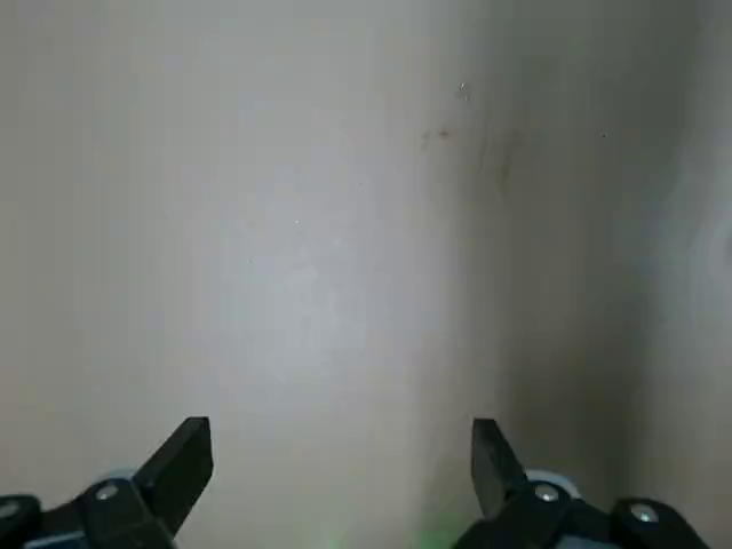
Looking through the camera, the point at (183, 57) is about 531 mm away.
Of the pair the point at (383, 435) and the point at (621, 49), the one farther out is the point at (383, 435).
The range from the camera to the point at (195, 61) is 532 mm.
